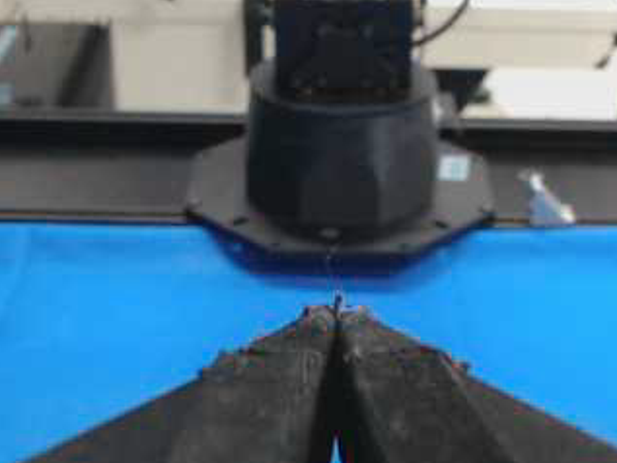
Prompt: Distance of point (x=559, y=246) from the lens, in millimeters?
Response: about 808 mm

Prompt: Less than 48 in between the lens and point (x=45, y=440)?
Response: yes

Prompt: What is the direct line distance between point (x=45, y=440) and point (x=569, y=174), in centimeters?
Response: about 45.9 cm

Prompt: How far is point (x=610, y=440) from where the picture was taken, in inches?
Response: about 24.7 in

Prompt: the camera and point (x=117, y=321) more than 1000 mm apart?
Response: no

